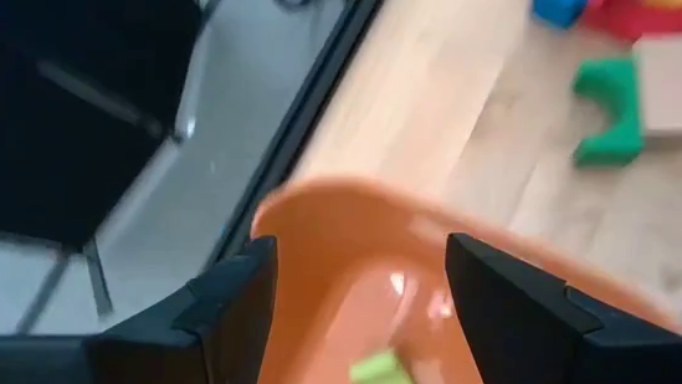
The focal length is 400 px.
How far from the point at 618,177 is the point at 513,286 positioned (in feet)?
0.751

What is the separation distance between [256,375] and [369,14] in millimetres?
311

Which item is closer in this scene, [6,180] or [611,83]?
[611,83]

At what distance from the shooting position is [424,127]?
299 millimetres

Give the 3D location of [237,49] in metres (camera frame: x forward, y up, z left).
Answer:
(1.431, 0.516, 0.373)

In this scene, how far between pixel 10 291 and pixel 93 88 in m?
0.916

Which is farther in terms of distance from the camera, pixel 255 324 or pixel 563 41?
pixel 563 41

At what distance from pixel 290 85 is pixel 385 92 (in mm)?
1061

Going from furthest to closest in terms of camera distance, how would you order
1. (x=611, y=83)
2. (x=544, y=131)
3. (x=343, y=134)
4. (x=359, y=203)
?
(x=343, y=134), (x=544, y=131), (x=611, y=83), (x=359, y=203)

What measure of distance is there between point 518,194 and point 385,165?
0.302 ft

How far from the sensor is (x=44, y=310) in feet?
4.507

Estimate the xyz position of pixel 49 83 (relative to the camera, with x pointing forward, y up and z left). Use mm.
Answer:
(1011, 282, 763)

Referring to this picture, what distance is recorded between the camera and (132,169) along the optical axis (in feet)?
4.391

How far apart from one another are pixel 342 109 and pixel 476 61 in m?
0.107

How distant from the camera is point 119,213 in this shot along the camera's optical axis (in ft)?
4.549

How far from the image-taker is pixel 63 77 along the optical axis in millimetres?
1028

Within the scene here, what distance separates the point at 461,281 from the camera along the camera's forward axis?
0.098 metres

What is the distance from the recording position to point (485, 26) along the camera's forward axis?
30.7 centimetres

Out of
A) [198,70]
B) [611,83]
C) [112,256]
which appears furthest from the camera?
[198,70]

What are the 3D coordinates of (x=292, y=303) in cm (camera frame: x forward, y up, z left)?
(24.1, -6.7, 2.9)

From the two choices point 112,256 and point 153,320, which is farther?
point 112,256

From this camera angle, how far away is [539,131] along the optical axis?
0.903 ft

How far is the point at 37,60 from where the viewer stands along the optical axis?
0.962m
